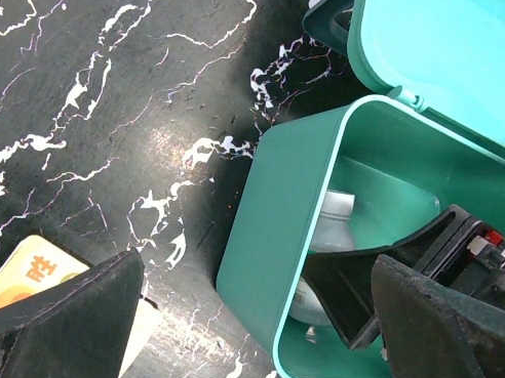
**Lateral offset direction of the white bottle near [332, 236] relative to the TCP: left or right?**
Right.

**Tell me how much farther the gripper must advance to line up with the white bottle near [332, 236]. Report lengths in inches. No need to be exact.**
4 in.

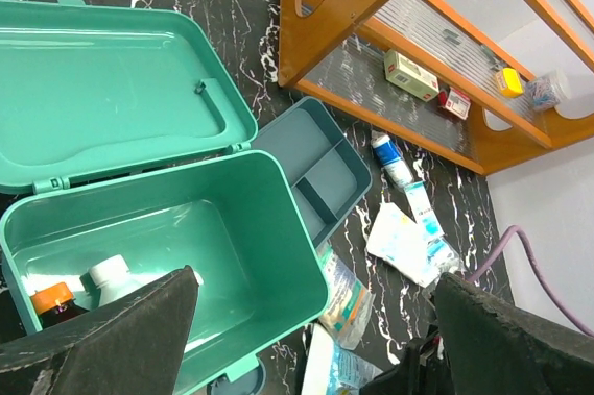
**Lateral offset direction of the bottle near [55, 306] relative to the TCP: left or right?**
Left.

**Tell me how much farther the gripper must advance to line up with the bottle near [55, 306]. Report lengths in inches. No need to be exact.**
3 in.

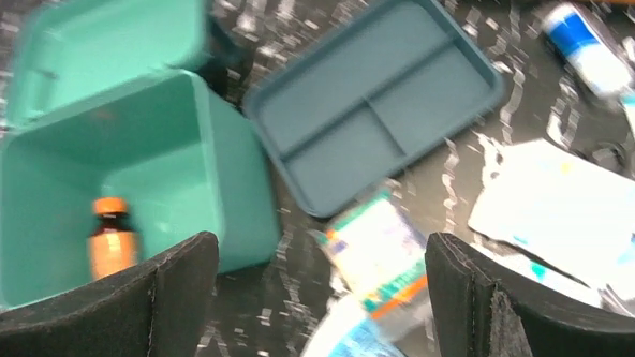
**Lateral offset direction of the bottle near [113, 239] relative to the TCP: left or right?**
Left.

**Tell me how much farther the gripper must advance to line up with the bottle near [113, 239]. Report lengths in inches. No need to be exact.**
6 in.

